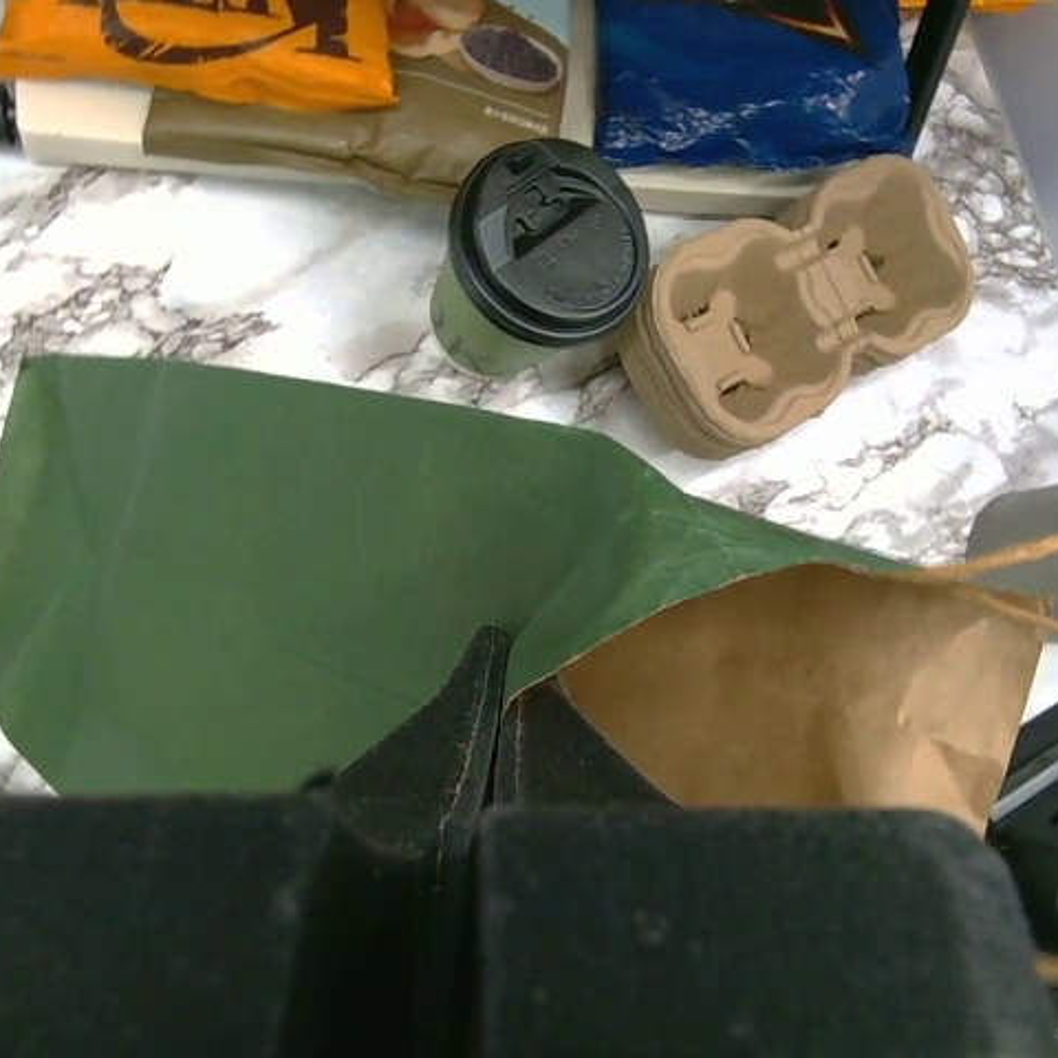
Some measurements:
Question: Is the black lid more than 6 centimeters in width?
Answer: Yes

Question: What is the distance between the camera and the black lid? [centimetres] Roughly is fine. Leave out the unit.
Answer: 36

